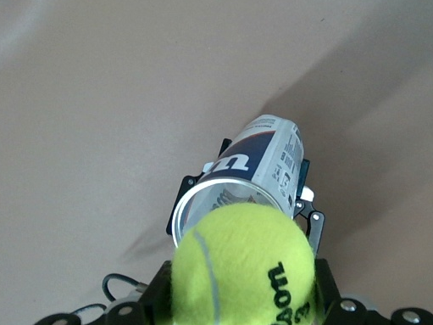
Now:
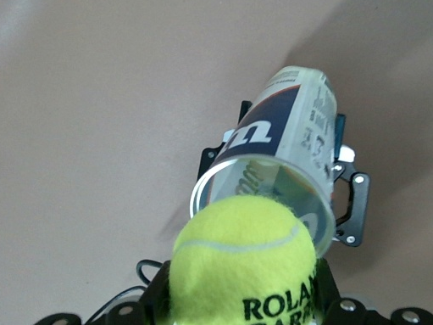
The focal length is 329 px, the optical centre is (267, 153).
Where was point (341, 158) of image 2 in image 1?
[302, 197]
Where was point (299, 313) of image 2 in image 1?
moved
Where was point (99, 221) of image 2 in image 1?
[61, 235]
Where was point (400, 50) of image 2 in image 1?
[360, 108]
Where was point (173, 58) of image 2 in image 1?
[159, 89]
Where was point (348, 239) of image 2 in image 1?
hidden
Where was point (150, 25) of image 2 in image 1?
[142, 58]
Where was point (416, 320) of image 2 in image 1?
on the gripper
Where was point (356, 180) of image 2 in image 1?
[313, 217]
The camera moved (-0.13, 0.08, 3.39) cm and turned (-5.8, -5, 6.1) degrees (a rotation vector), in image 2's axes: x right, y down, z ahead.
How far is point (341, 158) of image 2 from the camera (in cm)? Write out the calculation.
Same point in image 1: (302, 197)
Lens distortion: small
With the camera's turn undone = (302, 197) rotated by (5.8, 5, -6.1) degrees = (334, 158)
Disparity in x = 334 - 341 = -7 px, too small to triangulate
Depth by eye ≈ 25.7 cm
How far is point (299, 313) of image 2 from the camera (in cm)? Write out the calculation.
Same point in image 1: it moved, so can't triangulate
Depth by eye ≈ 12.0 cm
